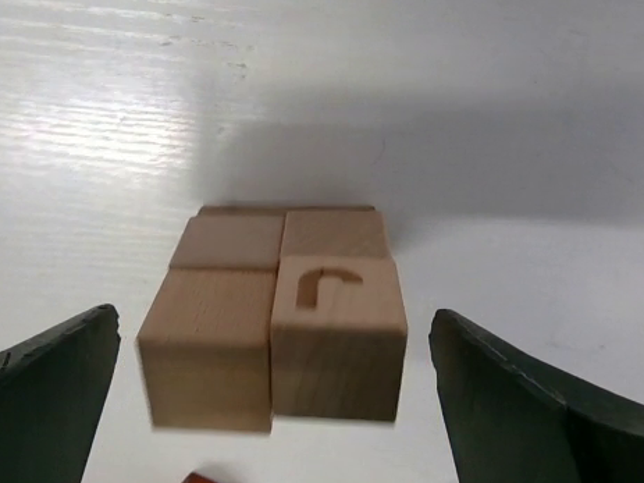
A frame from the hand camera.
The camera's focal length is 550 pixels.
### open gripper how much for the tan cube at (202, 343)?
3.0 cm

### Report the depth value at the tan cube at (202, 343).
12.2 cm

